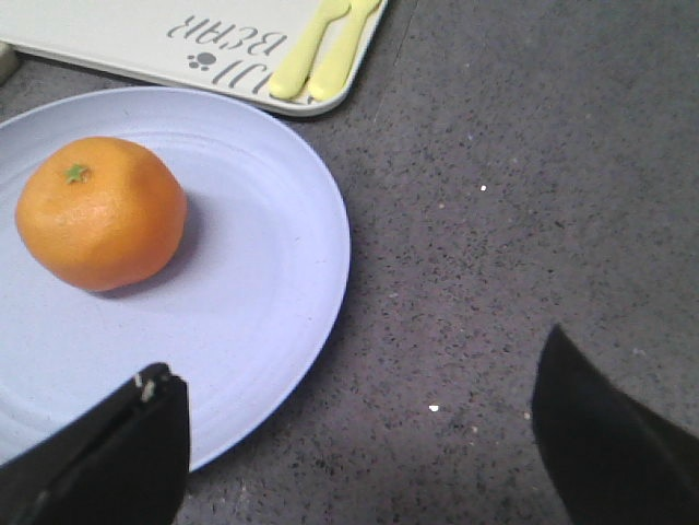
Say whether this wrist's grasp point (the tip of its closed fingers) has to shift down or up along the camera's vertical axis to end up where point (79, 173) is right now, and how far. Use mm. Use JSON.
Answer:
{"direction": "up", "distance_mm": 65}

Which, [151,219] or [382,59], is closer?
[151,219]

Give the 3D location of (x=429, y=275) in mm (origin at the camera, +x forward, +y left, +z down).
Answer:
(290, -45, 14)

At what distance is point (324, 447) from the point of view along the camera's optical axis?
0.240m

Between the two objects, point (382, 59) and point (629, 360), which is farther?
point (382, 59)

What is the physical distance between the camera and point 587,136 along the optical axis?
35.2 centimetres

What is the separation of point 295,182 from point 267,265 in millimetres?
50

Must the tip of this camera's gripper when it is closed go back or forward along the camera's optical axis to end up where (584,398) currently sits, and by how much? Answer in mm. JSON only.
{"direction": "back", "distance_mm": 24}

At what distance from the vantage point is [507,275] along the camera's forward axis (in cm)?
29.1

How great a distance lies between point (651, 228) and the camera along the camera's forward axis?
0.312m

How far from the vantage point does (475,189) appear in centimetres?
32.4

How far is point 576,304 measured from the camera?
0.283 metres

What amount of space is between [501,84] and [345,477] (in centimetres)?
28.0

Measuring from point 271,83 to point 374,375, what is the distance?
207mm

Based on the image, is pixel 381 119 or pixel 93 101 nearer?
pixel 93 101

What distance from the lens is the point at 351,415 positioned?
0.813ft

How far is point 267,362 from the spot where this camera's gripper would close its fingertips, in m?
0.140

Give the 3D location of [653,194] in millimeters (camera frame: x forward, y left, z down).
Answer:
(326, -185, -33)

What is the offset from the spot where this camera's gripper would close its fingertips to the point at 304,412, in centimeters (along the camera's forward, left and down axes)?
(13.2, 2.2, 4.3)

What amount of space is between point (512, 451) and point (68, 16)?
0.410m

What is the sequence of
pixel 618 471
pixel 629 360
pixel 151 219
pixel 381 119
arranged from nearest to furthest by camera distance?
pixel 618 471
pixel 151 219
pixel 629 360
pixel 381 119

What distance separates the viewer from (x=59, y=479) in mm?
73

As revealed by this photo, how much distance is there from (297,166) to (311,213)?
29 millimetres

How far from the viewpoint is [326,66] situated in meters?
0.369

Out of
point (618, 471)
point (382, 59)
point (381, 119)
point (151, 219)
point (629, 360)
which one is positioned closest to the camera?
point (618, 471)

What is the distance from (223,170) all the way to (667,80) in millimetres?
318

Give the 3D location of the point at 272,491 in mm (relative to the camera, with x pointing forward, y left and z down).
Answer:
(229, 31, 102)
